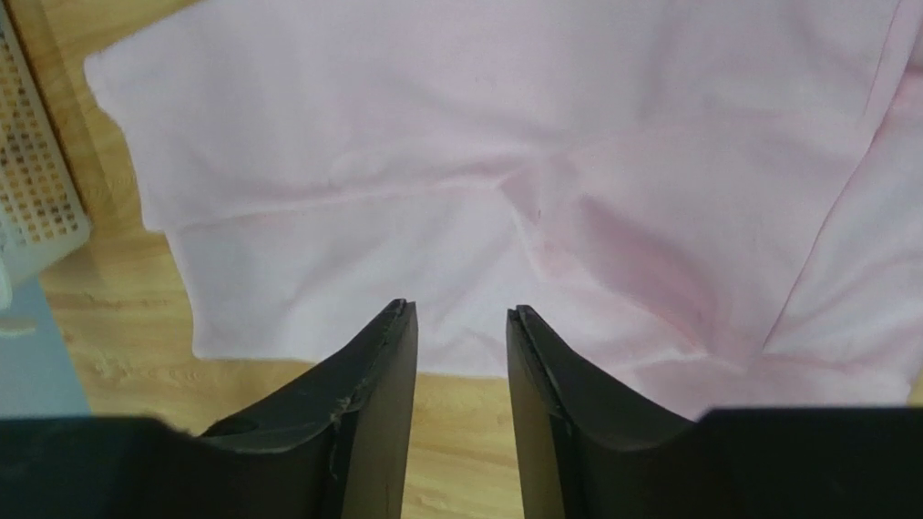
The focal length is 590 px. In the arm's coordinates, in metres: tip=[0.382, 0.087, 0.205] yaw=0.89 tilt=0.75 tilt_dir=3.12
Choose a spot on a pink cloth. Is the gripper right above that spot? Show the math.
Pink cloth: at (596, 119)
Spot straight below the gripper: (644, 179)
Gap right in the picture ≈ -0.027 m
Gap up in the picture ≈ 0.030 m
Picture right, in the arm's axes = (cos(yaw), sin(yaw)) = (cos(0.89), sin(0.89)) = (0.629, 0.777)
Picture up, in the arm's axes = (-sin(yaw), cos(yaw)) = (-0.777, 0.629)
Move = gap right × picture right + gap up × picture up = -0.027 × (0.629, 0.777) + 0.030 × (-0.777, 0.629) = (-0.040, -0.002) m
Goal = tip + move = (0.382, 0.087) + (-0.040, -0.002) = (0.342, 0.085) m
Length of the move = √((-0.040)² + (-0.002)²) = 0.040 m
Lined up (within 0.02 m)? 0.040 ≥ 0.02, so no
